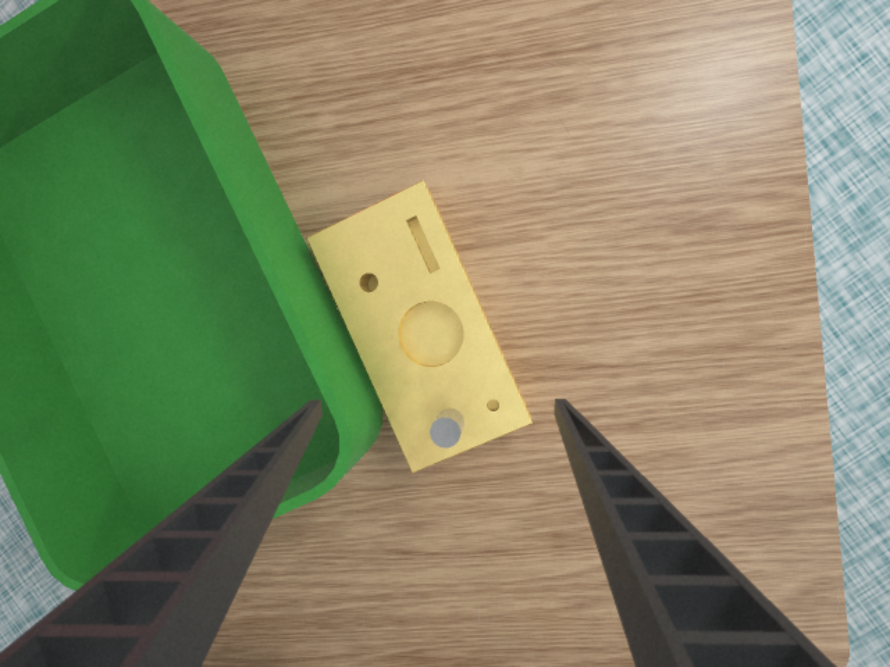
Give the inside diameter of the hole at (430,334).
3.1 centimetres
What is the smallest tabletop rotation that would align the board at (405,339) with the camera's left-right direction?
66 deg
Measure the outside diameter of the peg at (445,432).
1.3 centimetres
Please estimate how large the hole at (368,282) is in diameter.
0.9 centimetres
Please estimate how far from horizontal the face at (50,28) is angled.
90 deg
